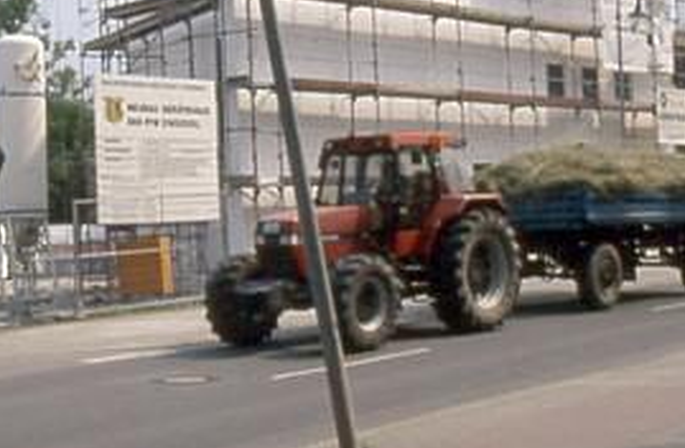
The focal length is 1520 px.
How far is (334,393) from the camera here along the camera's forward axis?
10.1m

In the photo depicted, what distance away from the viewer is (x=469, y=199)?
68.9ft

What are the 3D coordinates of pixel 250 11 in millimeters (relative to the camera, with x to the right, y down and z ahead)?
(-2213, -5130, 36493)

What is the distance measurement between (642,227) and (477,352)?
7.97 m

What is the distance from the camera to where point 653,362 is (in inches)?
636

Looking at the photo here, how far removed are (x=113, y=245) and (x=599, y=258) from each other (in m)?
10.1

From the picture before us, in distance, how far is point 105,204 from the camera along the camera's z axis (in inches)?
1100

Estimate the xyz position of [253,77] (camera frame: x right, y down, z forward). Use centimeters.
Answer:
(-216, -354, 3657)

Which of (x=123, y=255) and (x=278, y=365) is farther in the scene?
(x=123, y=255)

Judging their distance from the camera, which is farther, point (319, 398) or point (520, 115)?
point (520, 115)

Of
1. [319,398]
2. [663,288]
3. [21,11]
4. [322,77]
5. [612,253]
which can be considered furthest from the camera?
[21,11]

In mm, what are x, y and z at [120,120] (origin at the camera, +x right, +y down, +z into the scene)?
(-4182, -1948, 28437)

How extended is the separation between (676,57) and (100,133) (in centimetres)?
2692

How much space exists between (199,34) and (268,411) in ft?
82.5

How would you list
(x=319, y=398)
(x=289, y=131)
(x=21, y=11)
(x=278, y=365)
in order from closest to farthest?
1. (x=289, y=131)
2. (x=319, y=398)
3. (x=278, y=365)
4. (x=21, y=11)

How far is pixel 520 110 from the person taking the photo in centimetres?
4442

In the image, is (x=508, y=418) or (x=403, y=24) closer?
(x=508, y=418)

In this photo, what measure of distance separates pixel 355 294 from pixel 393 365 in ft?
4.27

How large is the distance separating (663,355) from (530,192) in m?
7.41

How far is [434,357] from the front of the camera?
1786 cm

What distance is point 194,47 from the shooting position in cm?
3822

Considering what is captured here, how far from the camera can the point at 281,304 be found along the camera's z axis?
18.8m

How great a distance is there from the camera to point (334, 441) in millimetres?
11217
